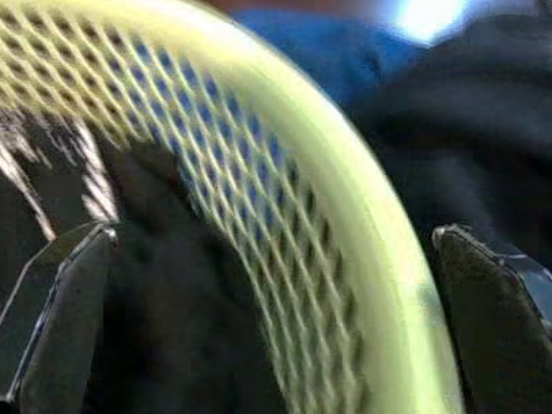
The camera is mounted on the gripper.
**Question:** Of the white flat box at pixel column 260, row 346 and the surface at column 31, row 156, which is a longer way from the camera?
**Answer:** Not in this picture.

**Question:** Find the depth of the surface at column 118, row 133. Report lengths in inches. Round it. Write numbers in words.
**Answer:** Nine inches.

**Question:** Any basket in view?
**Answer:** Yes.

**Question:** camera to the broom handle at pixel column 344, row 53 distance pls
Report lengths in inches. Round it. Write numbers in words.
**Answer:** No broom handle in this image.

